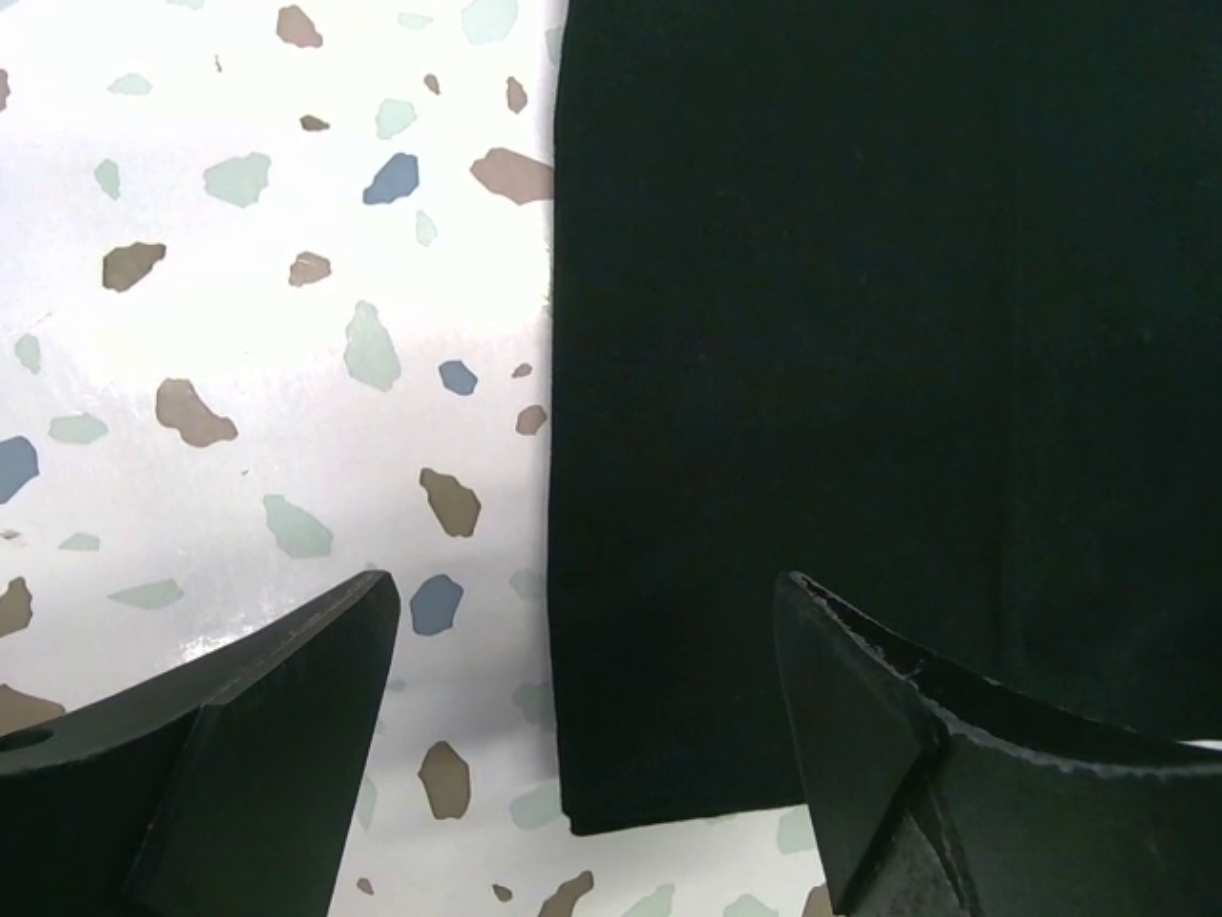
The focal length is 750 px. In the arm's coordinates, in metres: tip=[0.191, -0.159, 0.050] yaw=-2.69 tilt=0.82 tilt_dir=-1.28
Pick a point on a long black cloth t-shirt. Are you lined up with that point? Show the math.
Long black cloth t-shirt: pixel (888, 253)
Where the gripper would land if it went straight down: (561, 555)
Offset right in the picture ≈ 0.089 m
Offset up in the picture ≈ 0.080 m
Picture right, in the arm's axes = (cos(yaw), sin(yaw)) = (cos(-2.69), sin(-2.69)) = (-0.900, -0.436)
Picture up, in the arm's axes = (-sin(yaw), cos(yaw)) = (0.436, -0.900)
Move = offset right · picture right + offset up · picture up = 0.089 · (-0.900, -0.436) + 0.080 · (0.436, -0.900) = (-0.045, -0.111) m
Target = tip + move = (0.191, -0.159) + (-0.045, -0.111) = (0.146, -0.270) m
Distance to move = √((-0.045)² + (-0.111)²) = 0.120 m
Lined up (within 0.02 m)? 0.120 ≥ 0.02, so no
